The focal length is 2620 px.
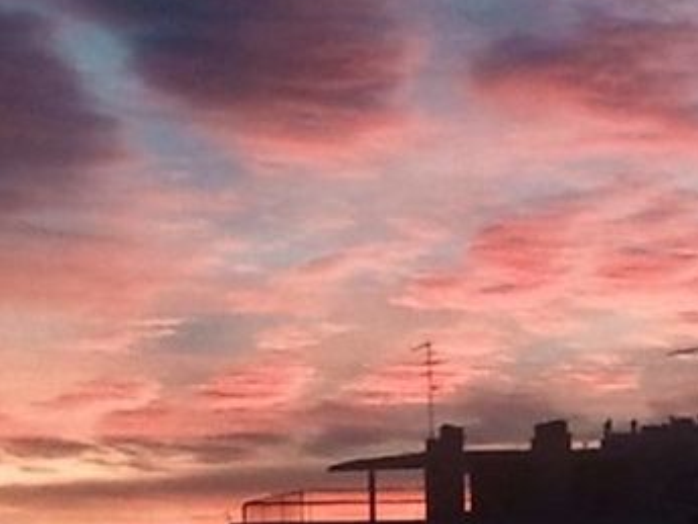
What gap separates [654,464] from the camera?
2254 inches

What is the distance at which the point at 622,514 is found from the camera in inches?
2074

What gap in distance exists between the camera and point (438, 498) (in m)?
56.2

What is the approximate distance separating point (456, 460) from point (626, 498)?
13.9ft

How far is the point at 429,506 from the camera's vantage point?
5588cm

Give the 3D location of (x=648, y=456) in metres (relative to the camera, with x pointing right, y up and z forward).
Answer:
(6.73, -4.37, 58.63)

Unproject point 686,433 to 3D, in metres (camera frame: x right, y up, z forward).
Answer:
(8.20, -4.17, 63.27)

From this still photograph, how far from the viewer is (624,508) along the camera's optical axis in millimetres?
53303

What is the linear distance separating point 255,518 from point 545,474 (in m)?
6.34

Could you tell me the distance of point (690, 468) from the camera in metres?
55.8

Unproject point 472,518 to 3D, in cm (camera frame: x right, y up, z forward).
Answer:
(254, -530, 5385)

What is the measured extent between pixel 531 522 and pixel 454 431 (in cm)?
449

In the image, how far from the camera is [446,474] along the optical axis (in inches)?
2228

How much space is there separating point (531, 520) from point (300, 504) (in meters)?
5.74

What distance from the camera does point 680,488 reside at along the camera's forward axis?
5339 cm

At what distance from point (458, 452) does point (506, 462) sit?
1.09m

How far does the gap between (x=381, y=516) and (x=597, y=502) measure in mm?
4650

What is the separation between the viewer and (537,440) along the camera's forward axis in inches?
2248
